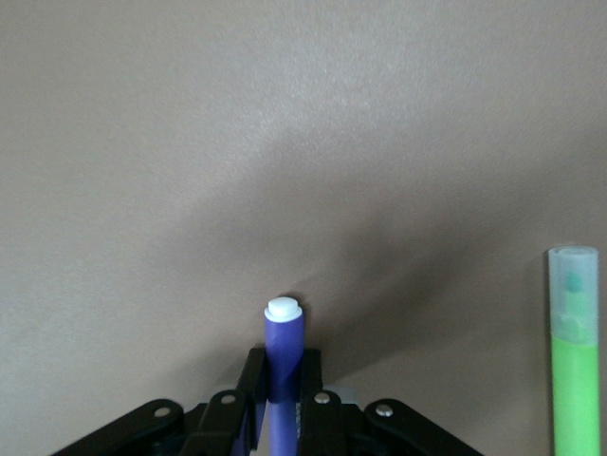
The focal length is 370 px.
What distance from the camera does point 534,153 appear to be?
5.56 inches

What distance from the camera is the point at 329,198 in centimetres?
14.9

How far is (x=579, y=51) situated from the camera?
0.438ft

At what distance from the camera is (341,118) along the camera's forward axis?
143mm

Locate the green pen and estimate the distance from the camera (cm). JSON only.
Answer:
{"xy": [575, 361], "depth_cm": 15.0}

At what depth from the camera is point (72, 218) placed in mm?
157

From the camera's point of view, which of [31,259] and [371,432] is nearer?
[371,432]

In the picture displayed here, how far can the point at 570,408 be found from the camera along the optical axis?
0.154m

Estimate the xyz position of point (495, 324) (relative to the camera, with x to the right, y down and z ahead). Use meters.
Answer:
(0.080, 0.039, 0.155)

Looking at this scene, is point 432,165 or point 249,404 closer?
point 249,404

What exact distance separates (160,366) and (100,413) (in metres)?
0.042

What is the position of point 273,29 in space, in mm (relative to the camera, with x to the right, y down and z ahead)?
(-12, -76, 138)

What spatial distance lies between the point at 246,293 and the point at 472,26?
13.6 cm

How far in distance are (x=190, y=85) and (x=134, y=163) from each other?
1.56 inches

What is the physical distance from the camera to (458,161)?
0.143 meters

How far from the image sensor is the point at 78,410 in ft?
0.575

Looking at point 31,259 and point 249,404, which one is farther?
point 31,259

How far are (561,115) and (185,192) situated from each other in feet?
0.492

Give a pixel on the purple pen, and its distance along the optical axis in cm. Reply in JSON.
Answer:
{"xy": [284, 332], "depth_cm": 14.9}
